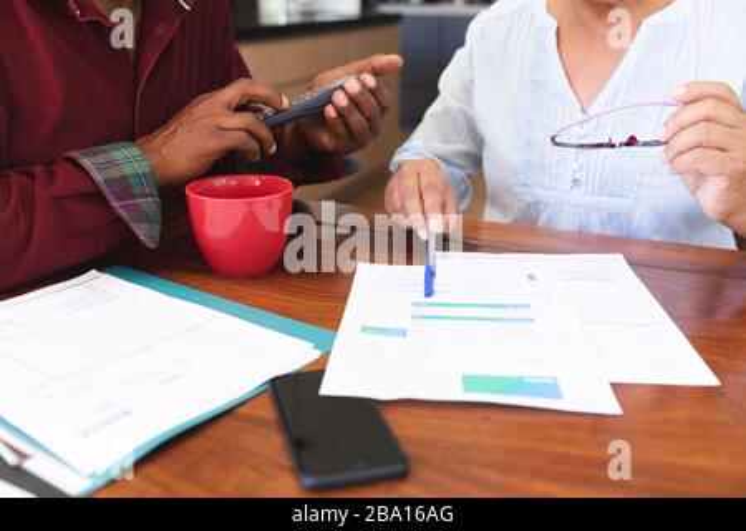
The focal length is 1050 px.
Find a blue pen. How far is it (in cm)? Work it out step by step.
Location: (430, 266)
Edges: (428, 297), (433, 233)
Size in the image = √((433 - 428)² + (297 - 233)²) = 64 px
Actual size ≈ 5.9 cm
Depth = focal length · actual size / size in the image = 1050 · 5.9 / 64 = 96.8 cm
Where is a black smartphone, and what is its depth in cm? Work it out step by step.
Location: (335, 435)
Edges: (271, 387), (400, 477)
Size in the image = √((400 - 271)² + (477 - 387)²) = 157 px
Actual size ≈ 11.0 cm
Depth = focal length · actual size / size in the image = 1050 · 11.0 / 157 = 73.6 cm
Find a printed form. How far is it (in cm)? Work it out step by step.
Location: (468, 337)
Edges: (342, 324), (597, 357)
Size in the image = √((597 - 342)² + (357 - 324)²) = 257 px
Actual size ≈ 20.9 cm
Depth = focal length · actual size / size in the image = 1050 · 20.9 / 257 = 85.4 cm
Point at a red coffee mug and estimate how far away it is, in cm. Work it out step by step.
Location: (241, 221)
Edges: (229, 176), (256, 276)
Size in the image = √((256 - 229)² + (276 - 176)²) = 104 px
Actual size ≈ 9.5 cm
Depth = focal length · actual size / size in the image = 1050 · 9.5 / 104 = 95.9 cm
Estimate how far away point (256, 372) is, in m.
0.813
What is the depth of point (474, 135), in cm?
137.7
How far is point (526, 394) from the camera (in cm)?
78.3
